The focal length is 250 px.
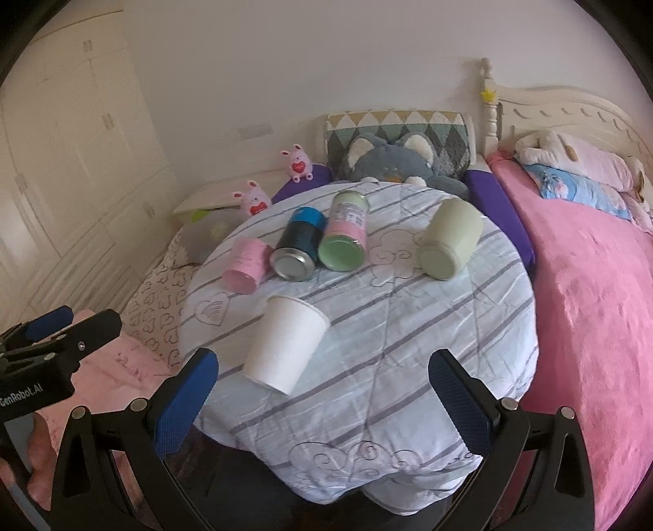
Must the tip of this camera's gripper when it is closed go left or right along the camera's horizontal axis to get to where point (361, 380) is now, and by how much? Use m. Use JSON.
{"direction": "right", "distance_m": 0.039}

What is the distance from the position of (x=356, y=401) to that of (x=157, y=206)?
2.070 metres

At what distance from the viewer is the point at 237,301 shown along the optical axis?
35.6 cm

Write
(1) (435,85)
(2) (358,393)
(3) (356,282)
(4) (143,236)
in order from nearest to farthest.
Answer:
(2) (358,393)
(3) (356,282)
(1) (435,85)
(4) (143,236)

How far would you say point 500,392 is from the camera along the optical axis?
0.190 metres

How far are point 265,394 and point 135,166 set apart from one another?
1.985 meters

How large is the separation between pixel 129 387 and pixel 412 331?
2.290 feet

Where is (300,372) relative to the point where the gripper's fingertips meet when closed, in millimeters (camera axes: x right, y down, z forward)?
(-22, 56, 111)

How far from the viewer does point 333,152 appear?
3.533 feet

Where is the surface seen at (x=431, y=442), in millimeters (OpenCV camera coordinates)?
(100, 148, 179)

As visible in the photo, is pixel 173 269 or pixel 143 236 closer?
pixel 173 269

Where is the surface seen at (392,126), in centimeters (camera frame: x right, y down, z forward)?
(31.2, -68.0, 93.7)

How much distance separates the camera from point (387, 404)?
0.213m

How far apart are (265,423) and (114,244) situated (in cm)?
182.8

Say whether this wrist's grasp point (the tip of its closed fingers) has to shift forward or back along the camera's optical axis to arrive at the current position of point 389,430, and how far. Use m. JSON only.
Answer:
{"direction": "forward", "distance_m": 0.065}

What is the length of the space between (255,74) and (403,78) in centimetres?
80.3

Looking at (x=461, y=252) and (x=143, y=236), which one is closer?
(x=461, y=252)

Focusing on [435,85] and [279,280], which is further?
[435,85]

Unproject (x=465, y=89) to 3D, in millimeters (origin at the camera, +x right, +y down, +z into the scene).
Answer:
(676, -896, 783)

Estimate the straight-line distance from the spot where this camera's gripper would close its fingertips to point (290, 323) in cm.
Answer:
11.5

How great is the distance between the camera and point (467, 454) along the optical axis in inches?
6.85

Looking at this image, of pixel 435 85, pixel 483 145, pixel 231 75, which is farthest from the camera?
pixel 231 75

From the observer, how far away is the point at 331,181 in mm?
1093

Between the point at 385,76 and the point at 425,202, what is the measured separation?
0.931 meters

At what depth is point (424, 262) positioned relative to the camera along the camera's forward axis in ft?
1.001

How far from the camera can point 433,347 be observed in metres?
0.244

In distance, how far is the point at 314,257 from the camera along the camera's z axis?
0.342 metres
